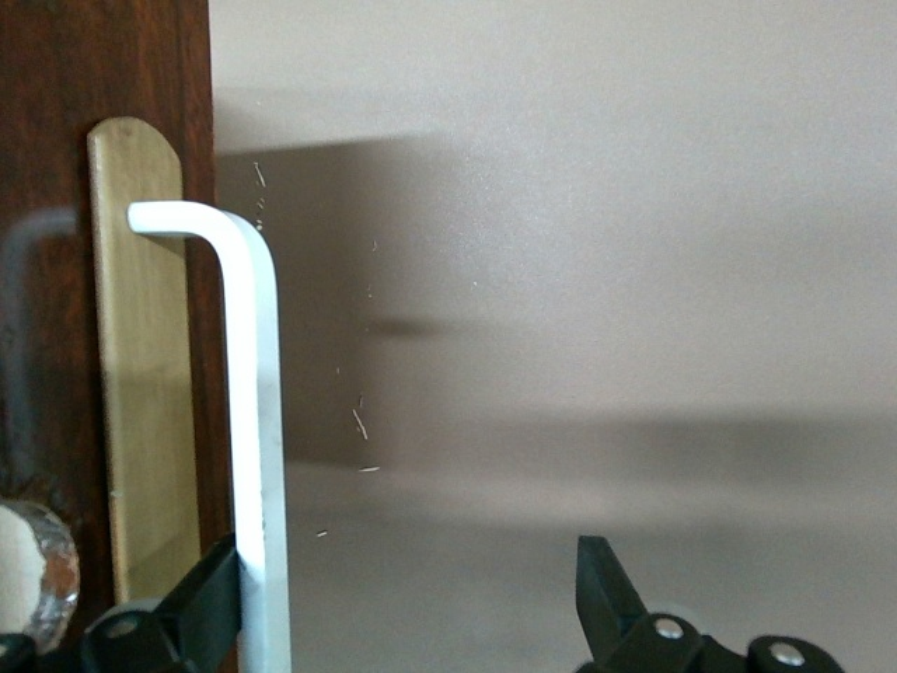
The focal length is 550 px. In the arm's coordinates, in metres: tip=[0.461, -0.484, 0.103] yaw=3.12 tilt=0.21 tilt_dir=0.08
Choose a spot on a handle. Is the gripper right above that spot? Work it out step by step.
Handle: at (259, 421)
Where the gripper would land: (479, 440)
Error right in the picture ≈ -0.026 m
Error up in the picture ≈ 0.047 m
Picture right, in the arm's axes = (cos(yaw), sin(yaw)) = (cos(3.12), sin(3.12)) = (-1.000, 0.022)
Picture up, in the arm's axes = (-sin(yaw), cos(yaw)) = (-0.022, -1.000)
Move = error right * picture right + error up * picture up = -0.026 * (-1.000, 0.022) + 0.047 * (-0.022, -1.000) = (0.025, -0.048) m
New position = tip + move = (0.461, -0.484) + (0.025, -0.048) = (0.486, -0.532) m
Distance to move = sqrt(0.025^2 + (-0.048)^2) = 0.054 m
Lined up (within 0.02 m)? 0.054 >= 0.02, so no
